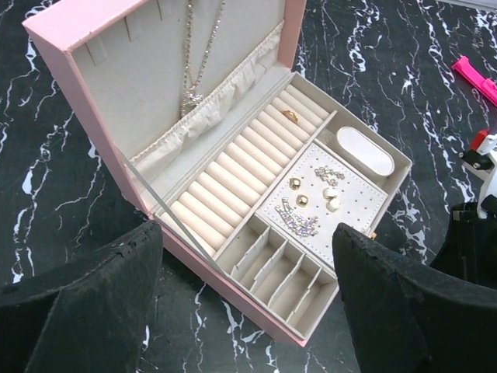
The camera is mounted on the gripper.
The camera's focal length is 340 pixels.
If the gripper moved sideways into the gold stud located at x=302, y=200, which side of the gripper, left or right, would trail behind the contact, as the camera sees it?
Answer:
left
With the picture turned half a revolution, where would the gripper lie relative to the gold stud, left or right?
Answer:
right
